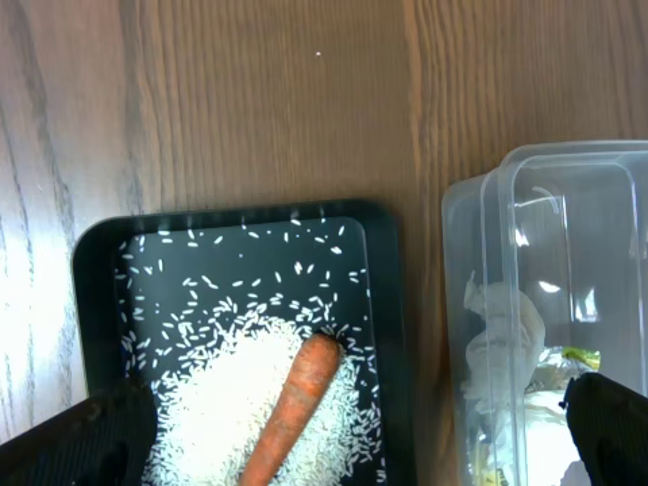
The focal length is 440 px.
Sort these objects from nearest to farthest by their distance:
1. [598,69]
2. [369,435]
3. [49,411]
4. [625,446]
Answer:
1. [625,446]
2. [49,411]
3. [369,435]
4. [598,69]

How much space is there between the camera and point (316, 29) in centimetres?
30.9

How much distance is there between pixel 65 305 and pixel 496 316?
268 millimetres

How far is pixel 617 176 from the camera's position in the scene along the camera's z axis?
287 mm

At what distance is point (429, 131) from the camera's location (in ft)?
1.072

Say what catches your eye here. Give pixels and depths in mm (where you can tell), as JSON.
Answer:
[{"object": "black tray", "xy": [99, 311], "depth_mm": 269}, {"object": "clear tub", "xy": [600, 257]}, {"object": "carrot", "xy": [301, 404], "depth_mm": 286}]

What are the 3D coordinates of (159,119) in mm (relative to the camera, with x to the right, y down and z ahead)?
(-105, -79, 290)

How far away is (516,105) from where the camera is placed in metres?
0.341

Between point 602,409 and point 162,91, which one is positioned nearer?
point 602,409

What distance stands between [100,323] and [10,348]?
0.060m

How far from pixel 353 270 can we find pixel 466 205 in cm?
9.1

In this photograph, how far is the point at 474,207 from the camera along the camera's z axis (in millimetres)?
276

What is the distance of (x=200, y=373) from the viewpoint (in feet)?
0.971

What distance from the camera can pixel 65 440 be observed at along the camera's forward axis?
0.074 m

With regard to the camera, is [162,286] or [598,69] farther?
[598,69]

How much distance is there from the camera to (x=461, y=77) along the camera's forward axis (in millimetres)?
331

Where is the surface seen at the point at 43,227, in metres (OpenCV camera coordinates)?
(-0.170, -0.009, 0.279)

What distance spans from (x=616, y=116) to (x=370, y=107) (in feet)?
0.734
